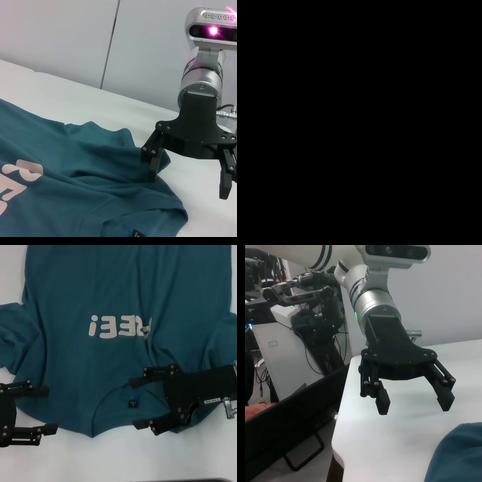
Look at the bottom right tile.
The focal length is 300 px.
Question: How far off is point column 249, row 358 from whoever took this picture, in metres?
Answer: 2.290 m.

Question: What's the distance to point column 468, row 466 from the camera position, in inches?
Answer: 13.2 in.

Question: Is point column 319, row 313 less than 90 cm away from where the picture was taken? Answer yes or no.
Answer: No.

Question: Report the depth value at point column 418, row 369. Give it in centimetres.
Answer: 34.4 cm.

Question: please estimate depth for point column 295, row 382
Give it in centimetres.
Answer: 194.9 cm.

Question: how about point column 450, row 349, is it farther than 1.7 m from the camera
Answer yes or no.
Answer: No.

